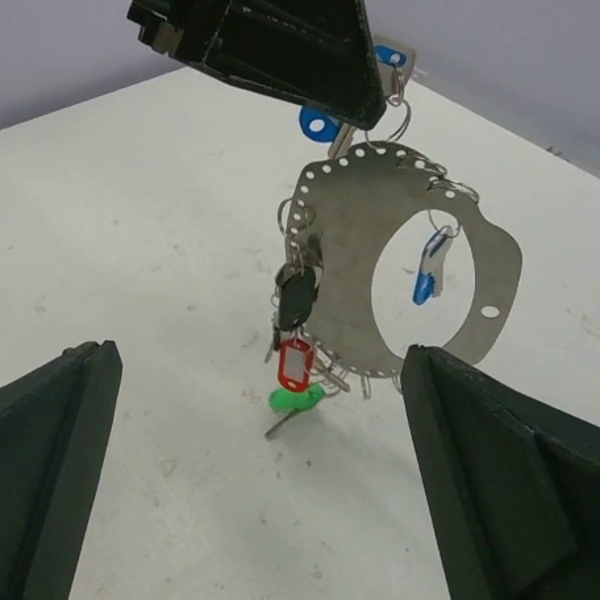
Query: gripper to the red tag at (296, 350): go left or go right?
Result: right
